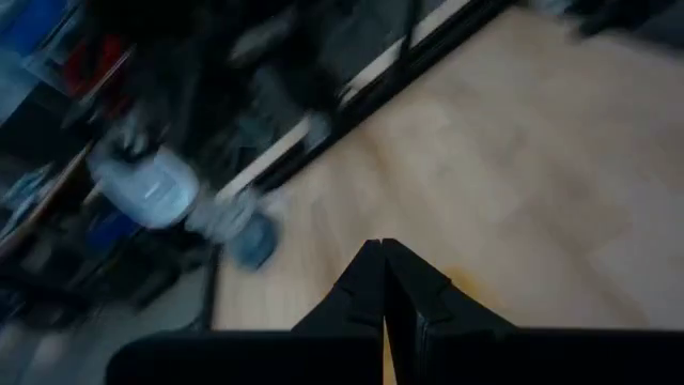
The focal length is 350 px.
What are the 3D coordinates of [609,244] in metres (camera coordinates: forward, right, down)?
(0.296, 0.229, 0.042)

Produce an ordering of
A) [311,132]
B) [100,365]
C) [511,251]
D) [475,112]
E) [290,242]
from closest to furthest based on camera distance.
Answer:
[511,251] → [475,112] → [290,242] → [311,132] → [100,365]

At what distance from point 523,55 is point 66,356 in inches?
175.23

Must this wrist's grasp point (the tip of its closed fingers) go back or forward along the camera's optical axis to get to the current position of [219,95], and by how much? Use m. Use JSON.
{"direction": "forward", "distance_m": 0.114}

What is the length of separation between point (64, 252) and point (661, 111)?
4191mm

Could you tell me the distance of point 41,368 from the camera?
3.564 m

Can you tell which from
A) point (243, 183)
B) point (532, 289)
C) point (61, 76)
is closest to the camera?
point (532, 289)

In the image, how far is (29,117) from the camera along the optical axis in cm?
338.4

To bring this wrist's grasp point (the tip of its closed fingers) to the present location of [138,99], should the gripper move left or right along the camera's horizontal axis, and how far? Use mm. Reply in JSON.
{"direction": "left", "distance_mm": 148}

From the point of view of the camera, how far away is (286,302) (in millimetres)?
516

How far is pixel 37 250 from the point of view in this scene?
3209 mm

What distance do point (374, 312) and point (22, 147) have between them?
4804 millimetres

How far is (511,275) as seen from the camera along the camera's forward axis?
33.3cm

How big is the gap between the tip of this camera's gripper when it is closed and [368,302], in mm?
44

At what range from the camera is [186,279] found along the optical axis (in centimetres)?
269.9

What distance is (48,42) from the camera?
3013 millimetres

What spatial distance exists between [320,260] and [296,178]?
9.60 inches

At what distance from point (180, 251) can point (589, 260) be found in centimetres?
281.1

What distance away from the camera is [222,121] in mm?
223

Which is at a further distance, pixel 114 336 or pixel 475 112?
pixel 114 336

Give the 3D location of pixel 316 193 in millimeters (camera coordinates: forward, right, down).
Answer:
(635, -50, -5)

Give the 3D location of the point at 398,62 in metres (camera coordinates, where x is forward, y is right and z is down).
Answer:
(0.644, 0.100, -0.248)

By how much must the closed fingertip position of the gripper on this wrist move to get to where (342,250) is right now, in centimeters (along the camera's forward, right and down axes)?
(39.3, -1.3, 6.1)

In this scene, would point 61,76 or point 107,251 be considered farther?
point 61,76

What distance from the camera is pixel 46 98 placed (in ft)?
10.926

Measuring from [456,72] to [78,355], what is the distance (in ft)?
13.369

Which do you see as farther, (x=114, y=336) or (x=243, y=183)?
(x=114, y=336)
